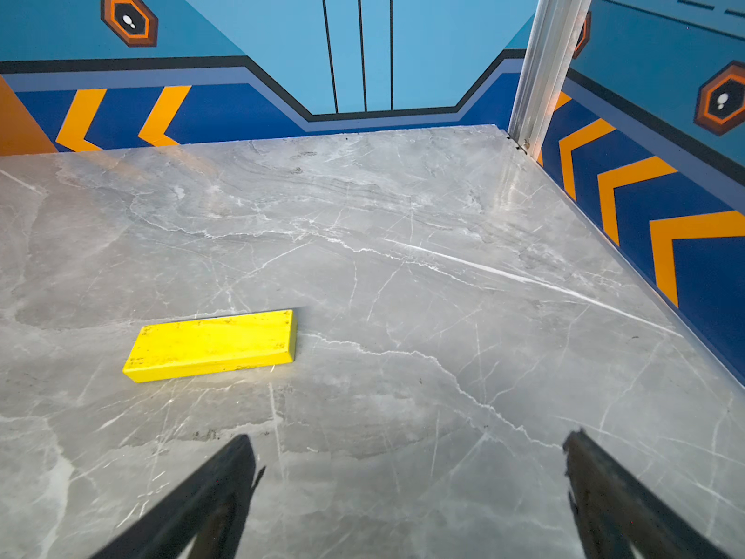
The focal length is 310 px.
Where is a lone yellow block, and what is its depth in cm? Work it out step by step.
Location: (211, 346)
Edges: (206, 318), (213, 373)
Size in the image = sqrt((213 - 206)^2 + (373 - 318)^2) = 55 px
Physical size: about 3.3 cm
Distance = focal length * physical size / size in the image = 310 * 3.3 / 55 = 18.6 cm
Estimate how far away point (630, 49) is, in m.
0.306
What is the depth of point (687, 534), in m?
0.060
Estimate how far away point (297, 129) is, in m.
0.408
